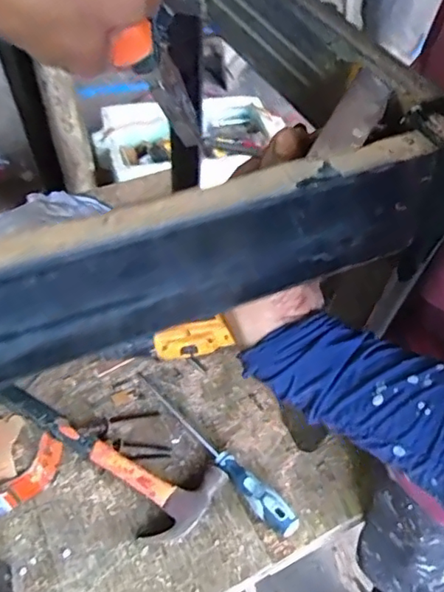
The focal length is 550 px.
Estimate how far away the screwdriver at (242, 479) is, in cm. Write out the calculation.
Edges: (138, 375), (295, 532)
Real span across the view ~ 24.6 cm
Span in the image = sqrt((295 - 138)**2 + (532 - 375)**2) = 222 px
Distance = focal length * real span / span in the image = 550 * 24.6 / 222 = 60.9 cm
